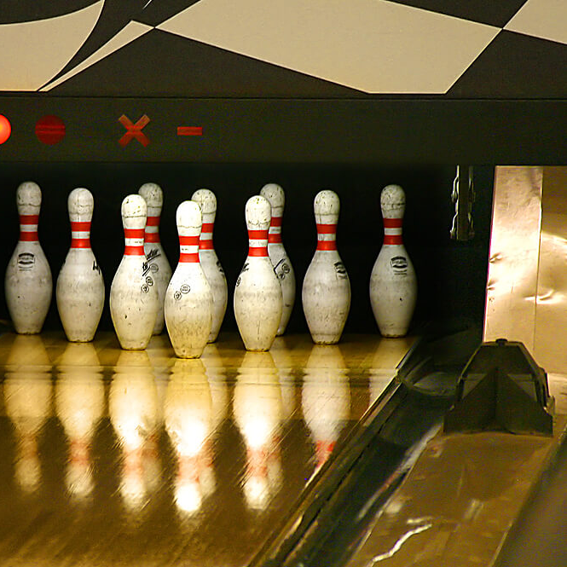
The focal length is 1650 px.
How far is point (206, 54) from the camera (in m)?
3.226
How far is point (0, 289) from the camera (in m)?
4.547
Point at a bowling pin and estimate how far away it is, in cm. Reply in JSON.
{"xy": [211, 259], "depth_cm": 444.7}
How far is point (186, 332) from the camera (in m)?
4.150
